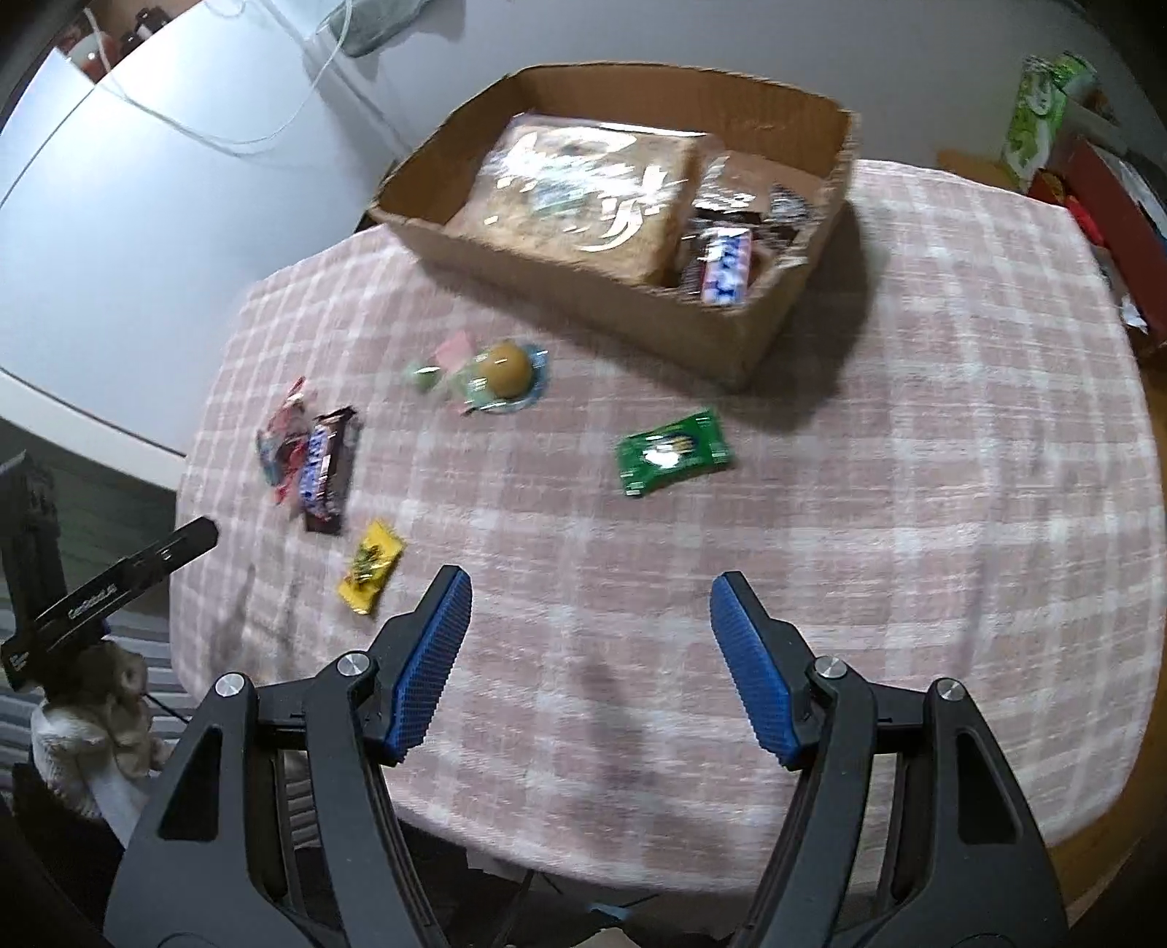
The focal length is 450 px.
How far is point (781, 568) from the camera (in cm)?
16.2
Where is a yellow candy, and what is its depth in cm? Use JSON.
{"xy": [378, 551], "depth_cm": 21.5}
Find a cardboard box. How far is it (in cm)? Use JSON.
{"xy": [788, 126], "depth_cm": 18.3}
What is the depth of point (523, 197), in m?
0.197
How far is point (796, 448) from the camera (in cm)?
17.5
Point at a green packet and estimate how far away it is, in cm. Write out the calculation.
Location: (662, 456)
Endpoints: (620, 471), (722, 435)
Size in pixels = √((722 − 620)² + (471 − 435)²) = 108 px
Actual size ≈ 4.6 cm
Distance = focal length × actual size / size in pixels = 450 × 4.6 / 108 = 19.2 cm
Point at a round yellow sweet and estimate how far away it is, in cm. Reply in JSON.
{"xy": [508, 370], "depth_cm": 21.2}
